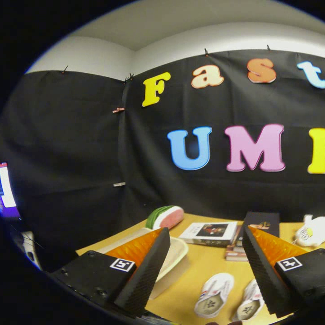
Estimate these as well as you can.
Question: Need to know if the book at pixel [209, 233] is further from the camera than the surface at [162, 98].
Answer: No

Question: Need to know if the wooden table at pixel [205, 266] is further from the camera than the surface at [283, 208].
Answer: No

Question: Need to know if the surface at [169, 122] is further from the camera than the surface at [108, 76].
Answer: No

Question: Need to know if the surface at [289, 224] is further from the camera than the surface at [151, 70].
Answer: No

